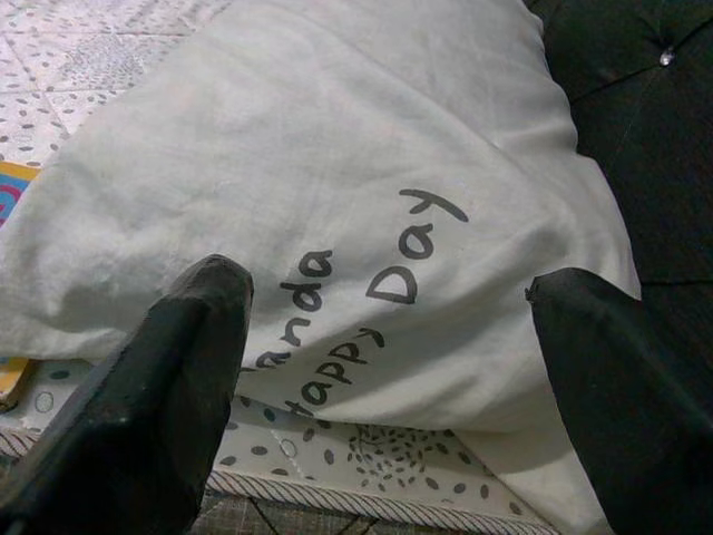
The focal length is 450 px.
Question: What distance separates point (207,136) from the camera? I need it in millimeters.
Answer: 225

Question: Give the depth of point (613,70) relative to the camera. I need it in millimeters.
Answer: 470

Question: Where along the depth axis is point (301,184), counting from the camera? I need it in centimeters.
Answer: 21.5

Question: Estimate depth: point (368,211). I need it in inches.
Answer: 8.3

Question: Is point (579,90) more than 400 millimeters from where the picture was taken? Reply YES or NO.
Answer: YES

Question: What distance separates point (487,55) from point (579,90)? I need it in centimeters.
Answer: 27.8

